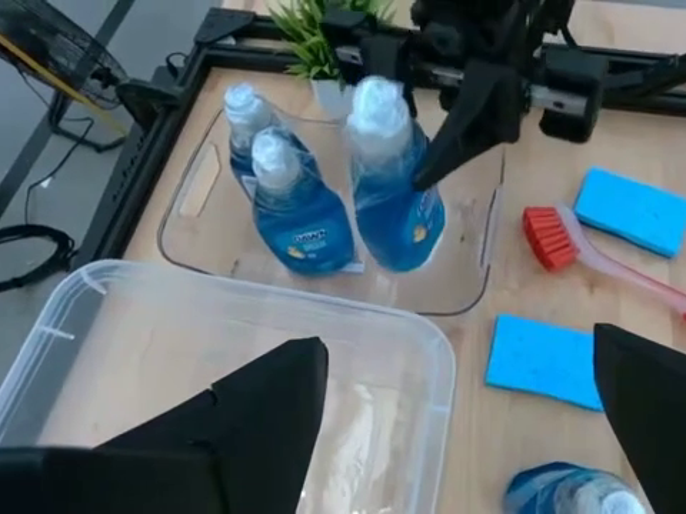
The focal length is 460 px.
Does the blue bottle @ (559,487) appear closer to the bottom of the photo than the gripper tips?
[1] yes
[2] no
1
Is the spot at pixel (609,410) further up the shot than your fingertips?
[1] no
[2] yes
1
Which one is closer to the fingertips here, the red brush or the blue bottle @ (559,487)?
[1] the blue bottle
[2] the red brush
1
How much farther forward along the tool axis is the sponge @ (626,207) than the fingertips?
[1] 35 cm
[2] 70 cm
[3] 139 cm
1
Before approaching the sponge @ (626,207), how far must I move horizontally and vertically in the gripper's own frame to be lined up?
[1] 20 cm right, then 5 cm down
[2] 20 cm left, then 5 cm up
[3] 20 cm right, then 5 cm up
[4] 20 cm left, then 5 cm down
1
